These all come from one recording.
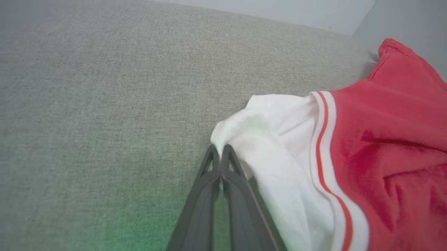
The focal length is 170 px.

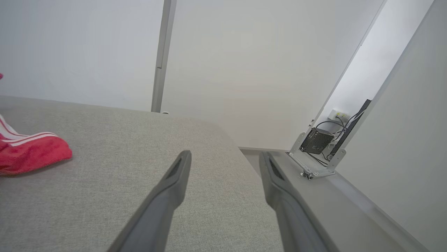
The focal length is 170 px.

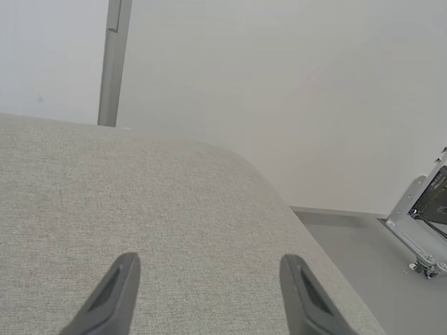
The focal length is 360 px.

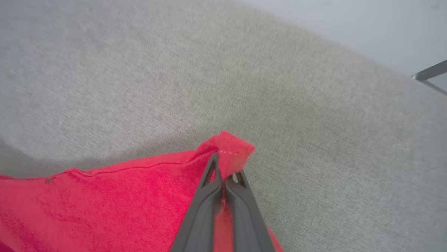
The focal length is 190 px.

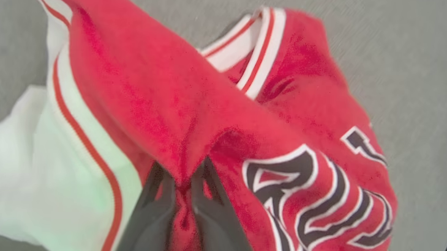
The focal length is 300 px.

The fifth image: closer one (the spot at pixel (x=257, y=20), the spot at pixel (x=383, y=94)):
the spot at pixel (x=257, y=20)
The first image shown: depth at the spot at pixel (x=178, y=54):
7 in
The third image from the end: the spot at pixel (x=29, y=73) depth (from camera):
23 in
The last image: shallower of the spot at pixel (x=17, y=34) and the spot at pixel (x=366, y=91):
the spot at pixel (x=17, y=34)
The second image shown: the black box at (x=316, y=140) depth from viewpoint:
51 in
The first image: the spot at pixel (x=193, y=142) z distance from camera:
5 in
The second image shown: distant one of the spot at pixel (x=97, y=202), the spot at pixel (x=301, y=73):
the spot at pixel (x=301, y=73)
